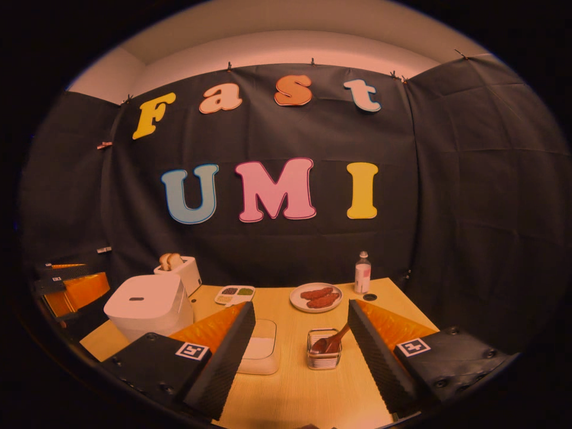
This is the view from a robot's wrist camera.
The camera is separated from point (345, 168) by 867 millimeters.
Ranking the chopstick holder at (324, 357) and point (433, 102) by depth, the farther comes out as point (433, 102).
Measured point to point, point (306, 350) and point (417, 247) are 858 millimeters apart.
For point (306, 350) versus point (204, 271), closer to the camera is point (306, 350).
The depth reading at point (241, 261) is 900 millimeters.
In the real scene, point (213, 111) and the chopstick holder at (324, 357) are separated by 1169 millimeters, point to point.
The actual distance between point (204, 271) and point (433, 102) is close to 1656 millimeters.
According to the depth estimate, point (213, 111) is 810 millimeters from the camera.
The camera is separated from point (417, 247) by 868 millimeters.
